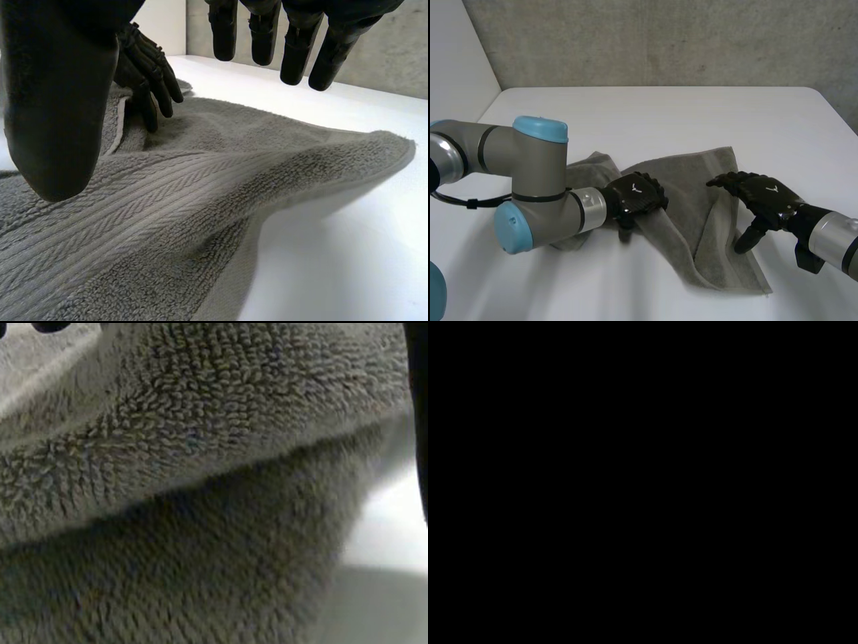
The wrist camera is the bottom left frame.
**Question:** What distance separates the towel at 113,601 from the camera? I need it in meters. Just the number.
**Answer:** 0.128

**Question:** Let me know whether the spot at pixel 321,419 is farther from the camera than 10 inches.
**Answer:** no

